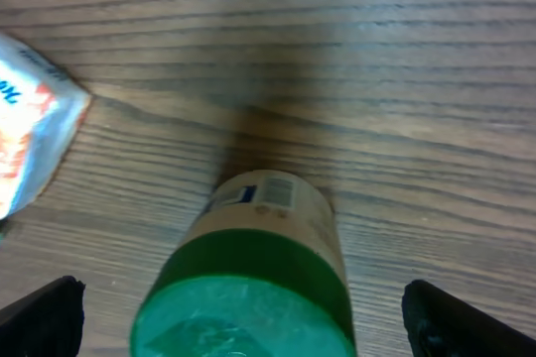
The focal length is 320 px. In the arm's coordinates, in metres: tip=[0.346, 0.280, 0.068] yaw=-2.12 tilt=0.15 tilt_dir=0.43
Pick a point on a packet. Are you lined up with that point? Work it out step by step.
Packet: at (11, 103)
Spot straight below the gripper: (249, 295)
Gap right in the picture ≈ -0.105 m
Gap up in the picture ≈ 0.048 m
Picture right, in the arm's axes = (cos(yaw), sin(yaw)) = (cos(-2.12), sin(-2.12)) = (-0.522, -0.853)
Picture up, in the arm's axes = (-sin(yaw), cos(yaw)) = (0.853, -0.522)
Move = gap right × picture right + gap up × picture up = -0.105 × (-0.522, -0.853) + 0.048 × (0.853, -0.522) = (0.096, 0.065) m
New position = tip + move = (0.346, 0.280) + (0.096, 0.065) = (0.442, 0.345) m
Length of the move = √(0.096² + 0.065²) = 0.116 m
Lined up (within 0.02 m)? 0.116 ≥ 0.02, so no
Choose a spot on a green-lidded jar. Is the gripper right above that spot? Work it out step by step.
Green-lidded jar: at (247, 298)
Spot straight below the gripper: (249, 295)
Gap right in the picture ≈ 0.001 m
Gap up in the picture ≈ 0.010 m
Picture right, in the arm's axes = (cos(yaw), sin(yaw)) = (cos(-2.12), sin(-2.12)) = (-0.522, -0.853)
Picture up, in the arm's axes = (-sin(yaw), cos(yaw)) = (0.853, -0.522)
Move = gap right × picture right + gap up × picture up = 0.001 × (-0.522, -0.853) + 0.010 × (0.853, -0.522) = (0.008, -0.006) m
New position = tip + move = (0.346, 0.280) + (0.008, -0.006) = (0.354, 0.274) m
Length of the move = √(0.008² + (-0.006)²) = 0.010 m
Lined up (within 0.02 m)? 0.010 < 0.02, so yes
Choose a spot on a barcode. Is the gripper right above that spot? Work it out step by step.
Barcode: at (276, 194)
Spot straight below the gripper: (249, 295)
Gap right in the picture ≈ 0.005 m
Gap up in the picture ≈ 0.015 m
Picture right, in the arm's axes = (cos(yaw), sin(yaw)) = (cos(-2.12), sin(-2.12)) = (-0.522, -0.853)
Picture up, in the arm's axes = (-sin(yaw), cos(yaw)) = (0.853, -0.522)
Move = gap right × picture right + gap up × picture up = 0.005 × (-0.522, -0.853) + 0.015 × (0.853, -0.522) = (0.010, -0.012) m
New position = tip + move = (0.346, 0.280) + (0.010, -0.012) = (0.356, 0.268) m
Length of the move = √(0.010² + (-0.012)²) = 0.016 m
Lined up (within 0.02 m)? 0.016 < 0.02, so yes
